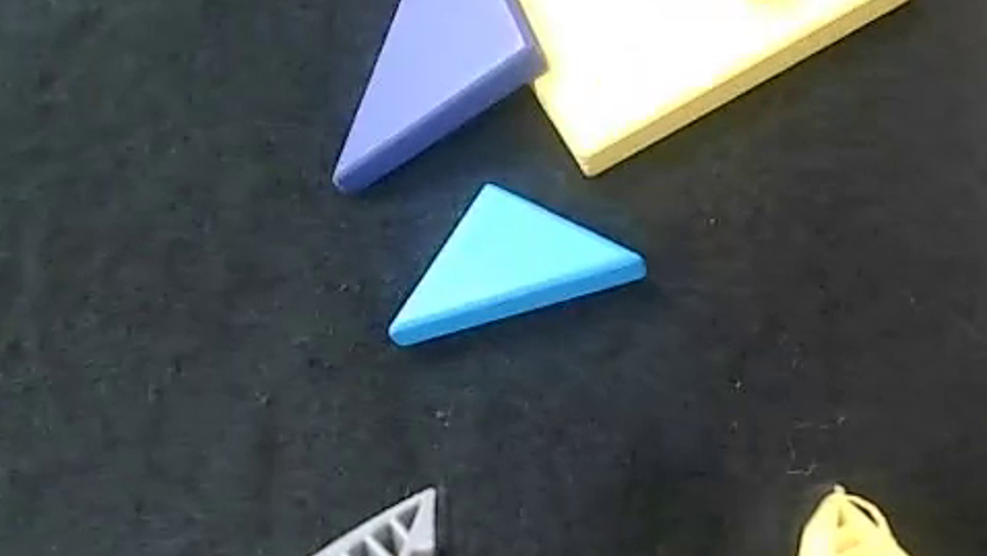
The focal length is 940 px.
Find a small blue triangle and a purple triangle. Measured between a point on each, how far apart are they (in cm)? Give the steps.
Small blue triangle: pixel (515, 265), depth: about 17.0 cm
Purple triangle: pixel (442, 44), depth: about 18.3 cm
Offset in the image plane: about 4.7 cm
Depth offset = 18.3 - 17.0 = 1.3 cm
Total distance = sqrt(offset in the image plane^2 + depth offset^2) = sqrt(4.7^2 + 1.3^2) = 4.9 cm
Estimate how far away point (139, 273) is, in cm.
20.2
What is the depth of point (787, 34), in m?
0.171
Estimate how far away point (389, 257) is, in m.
0.188
